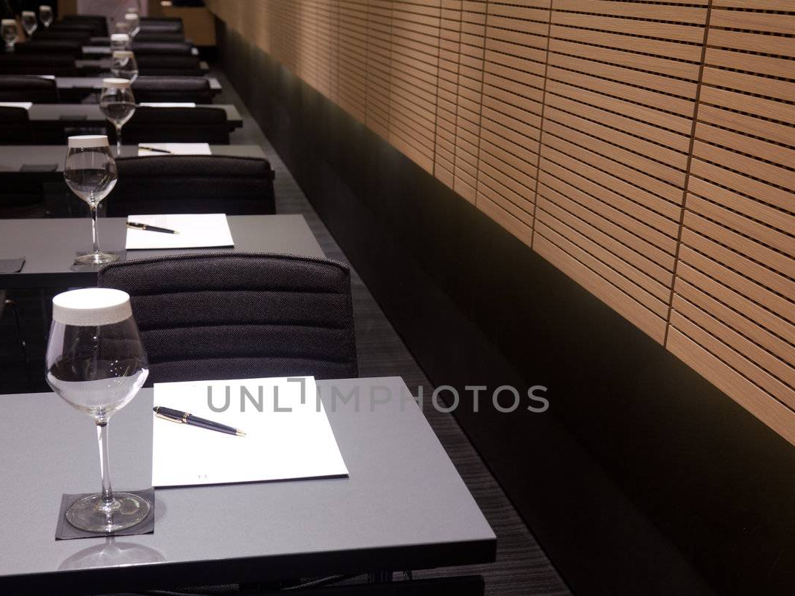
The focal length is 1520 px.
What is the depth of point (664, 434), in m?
2.031
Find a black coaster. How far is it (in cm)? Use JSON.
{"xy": [82, 534], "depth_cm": 146.9}
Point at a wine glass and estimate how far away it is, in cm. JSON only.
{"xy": [98, 388], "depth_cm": 142.7}
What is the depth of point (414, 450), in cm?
165.6
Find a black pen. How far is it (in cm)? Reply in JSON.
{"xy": [194, 420], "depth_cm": 168.0}
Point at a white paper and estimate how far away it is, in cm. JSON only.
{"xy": [264, 427], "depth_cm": 168.6}
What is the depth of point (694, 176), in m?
1.810
